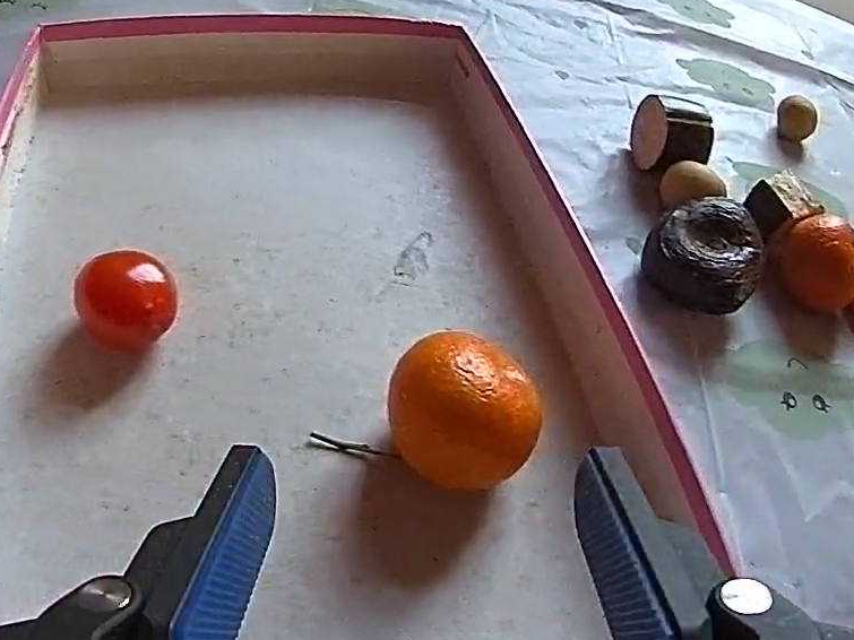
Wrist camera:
If I put my fingers on the right side of the orange at 467,416, from the camera's view, are they between the orange at 467,416 and the small red tomato at 121,294?
a: no b: yes
=> a
To help a person at the camera spot the orange at 467,416, should I tell them it's left or right of the small red tomato at 121,294?
a: left b: right
=> b
Picture a shutter sliding down over the image from the top. Which gets covered first: the small red tomato at 121,294 or the orange at 467,416?
a: the small red tomato b: the orange
=> a
